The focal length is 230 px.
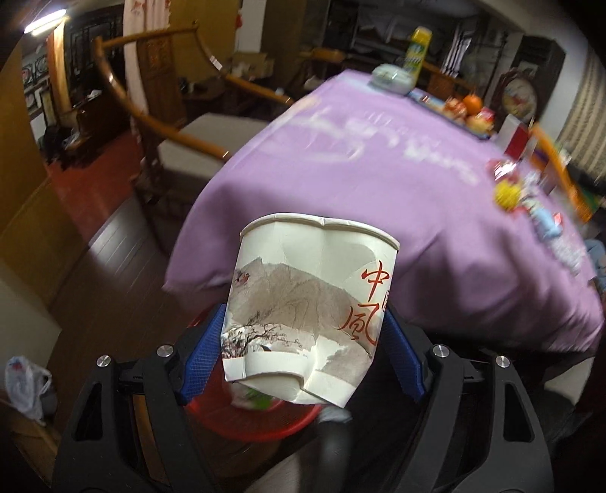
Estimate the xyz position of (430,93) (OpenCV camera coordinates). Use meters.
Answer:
(0.906, -1.061, 1.231)

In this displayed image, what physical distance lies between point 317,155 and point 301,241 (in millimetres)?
144

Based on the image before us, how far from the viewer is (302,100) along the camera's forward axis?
34.2cm

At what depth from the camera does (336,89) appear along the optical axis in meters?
0.454

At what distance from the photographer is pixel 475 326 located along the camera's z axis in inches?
7.14

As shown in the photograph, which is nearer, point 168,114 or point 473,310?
point 473,310

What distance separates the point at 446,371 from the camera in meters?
0.058

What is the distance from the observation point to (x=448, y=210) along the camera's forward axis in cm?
20.4

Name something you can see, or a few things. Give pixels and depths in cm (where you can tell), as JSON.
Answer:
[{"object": "crumpled paper cup", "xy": [311, 315], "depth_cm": 9.6}, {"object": "red bin", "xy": [261, 421]}, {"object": "purple-clothed table", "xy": [379, 182], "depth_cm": 21.0}]

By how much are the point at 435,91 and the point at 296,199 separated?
1.729 metres

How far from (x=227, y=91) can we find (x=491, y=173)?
105.8cm

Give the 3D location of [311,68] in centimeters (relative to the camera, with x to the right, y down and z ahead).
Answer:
(7.3, -170.8, 182.6)

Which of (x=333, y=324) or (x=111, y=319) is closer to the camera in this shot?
(x=333, y=324)

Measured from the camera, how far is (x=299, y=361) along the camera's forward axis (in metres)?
0.084

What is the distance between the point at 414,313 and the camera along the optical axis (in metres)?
0.193

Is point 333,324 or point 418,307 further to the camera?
point 418,307

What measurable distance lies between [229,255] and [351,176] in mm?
135

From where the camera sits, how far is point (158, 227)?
0.909 meters
